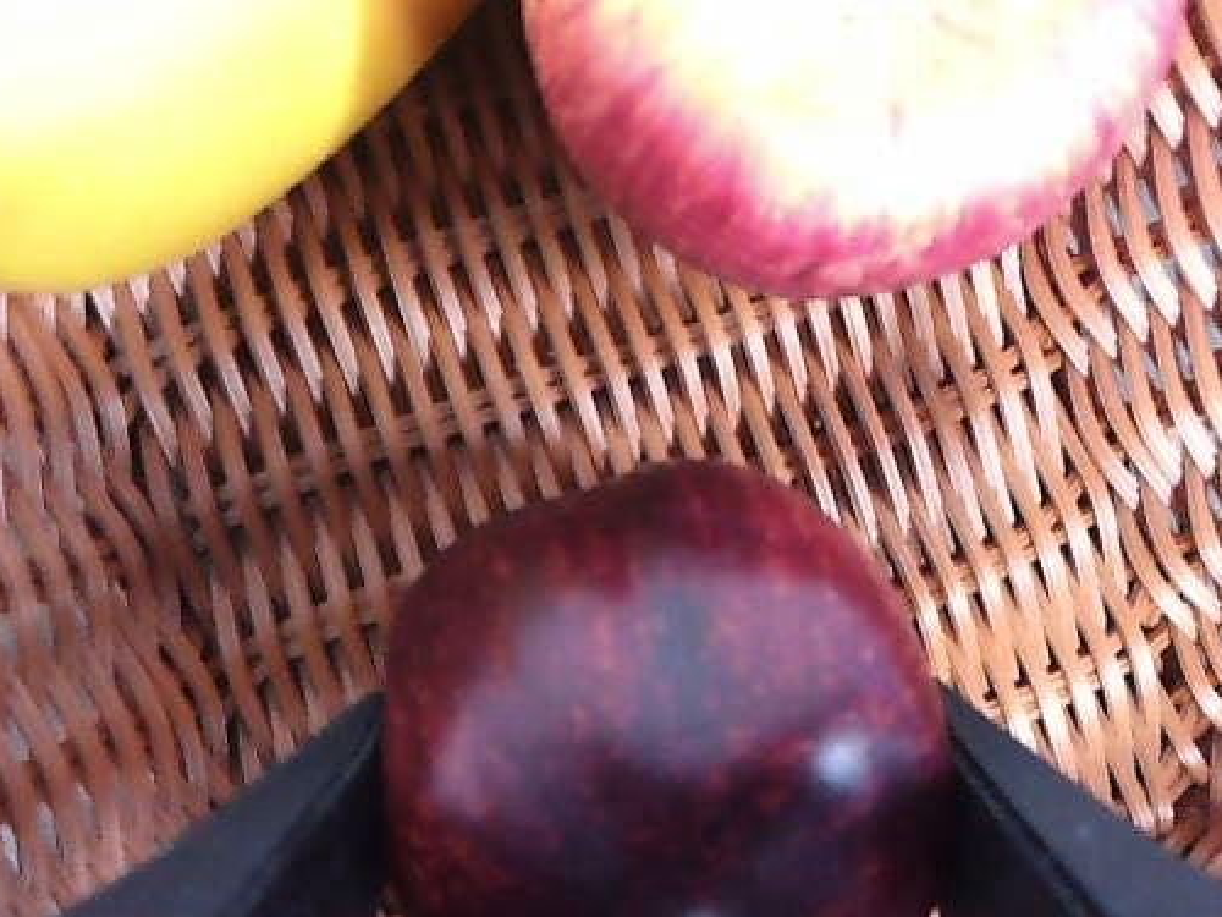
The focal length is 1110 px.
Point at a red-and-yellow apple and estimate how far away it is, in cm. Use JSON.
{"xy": [863, 62], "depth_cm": 10.0}
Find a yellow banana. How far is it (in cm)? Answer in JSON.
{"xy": [133, 62], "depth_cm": 10.4}
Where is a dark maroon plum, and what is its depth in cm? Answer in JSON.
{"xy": [668, 771], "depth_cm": 9.1}
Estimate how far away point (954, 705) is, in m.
0.113
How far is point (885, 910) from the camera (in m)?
0.096
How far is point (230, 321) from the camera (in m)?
0.156
